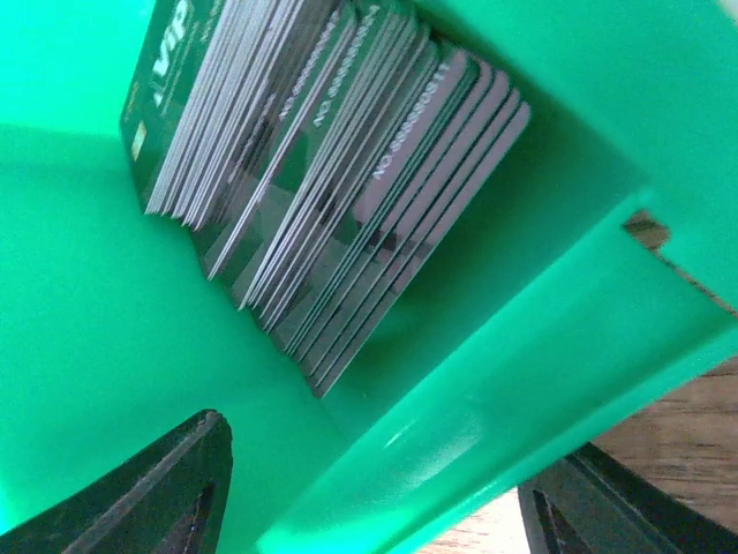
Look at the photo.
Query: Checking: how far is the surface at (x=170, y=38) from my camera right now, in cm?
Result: Roughly 12.9 centimeters
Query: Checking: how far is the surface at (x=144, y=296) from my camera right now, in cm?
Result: Roughly 12.5 centimeters
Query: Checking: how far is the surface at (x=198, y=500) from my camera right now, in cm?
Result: Roughly 8.2 centimeters
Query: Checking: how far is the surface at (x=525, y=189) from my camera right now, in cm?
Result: Roughly 9.5 centimeters
